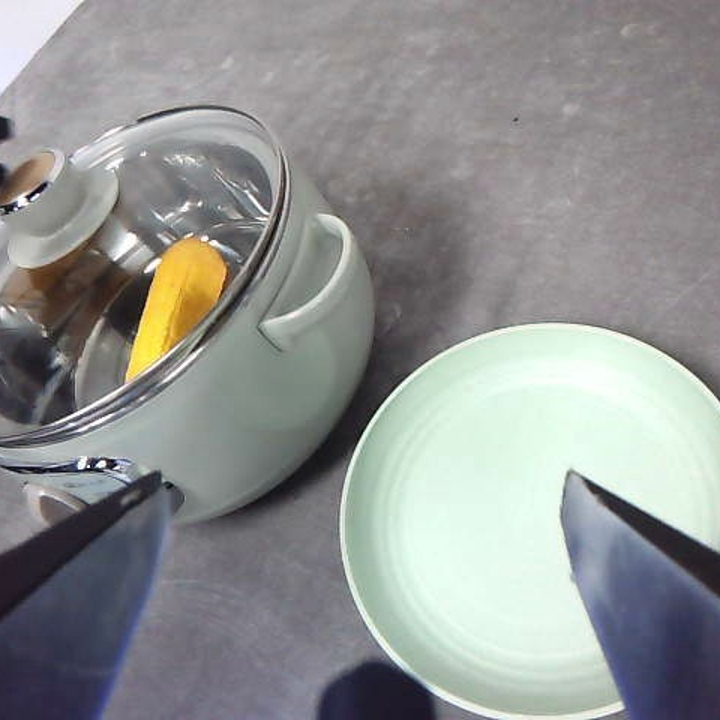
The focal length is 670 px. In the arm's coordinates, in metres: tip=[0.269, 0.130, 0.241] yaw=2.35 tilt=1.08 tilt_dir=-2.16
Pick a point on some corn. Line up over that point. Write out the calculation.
Corn: pixel (176, 305)
Going straight down, the gripper lands at: (533, 711)
Error right in the image ≈ -0.180 m
Error up in the image ≈ 0.232 m
Image right, in the arm's axes = (cos(yaw), sin(yaw)) = (cos(2.35), sin(2.35)) = (-0.703, 0.711)
Image up, in the arm's axes = (-sin(yaw), cos(yaw)) = (-0.711, -0.703)
Move = error right × image right + error up × image up = -0.180 × (-0.703, 0.711) + 0.232 × (-0.711, -0.703) = (-0.038, -0.291) m
Goal = tip + move = (0.269, 0.130) + (-0.038, -0.291) = (0.231, -0.161) m
Distance to move = √((-0.038)² + (-0.291)²) = 0.293 m
Lined up already (within 0.02 m)? 0.293 ≥ 0.02, so no
